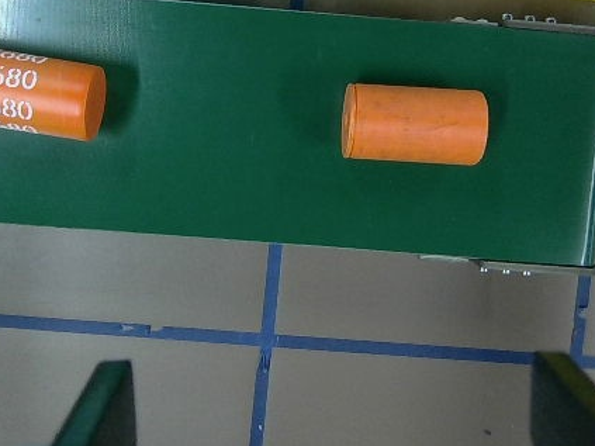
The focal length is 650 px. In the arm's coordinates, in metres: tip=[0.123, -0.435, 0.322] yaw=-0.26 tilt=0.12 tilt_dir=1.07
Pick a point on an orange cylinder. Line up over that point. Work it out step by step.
Orange cylinder: at (3, 89)
Spot straight below the gripper: (289, 225)
Offset right in the image: about -0.168 m
Offset up in the image: about 0.089 m
Image right, in the arm's axes = (cos(yaw), sin(yaw)) = (cos(-0.26), sin(-0.26)) = (0.966, -0.257)
Image up, in the arm's axes = (-sin(yaw), cos(yaw)) = (0.257, 0.966)
Move = offset right * image right + offset up * image up = -0.168 * (0.966, -0.257) + 0.089 * (0.257, 0.966) = (-0.139, 0.129) m
Goal = tip + move = (0.123, -0.435) + (-0.139, 0.129) = (-0.016, -0.306) m
Distance to move = sqrt((-0.139)^2 + 0.129^2) = 0.190 m
Lined up before the move (within 0.02 m)? 0.190 >= 0.02, so no
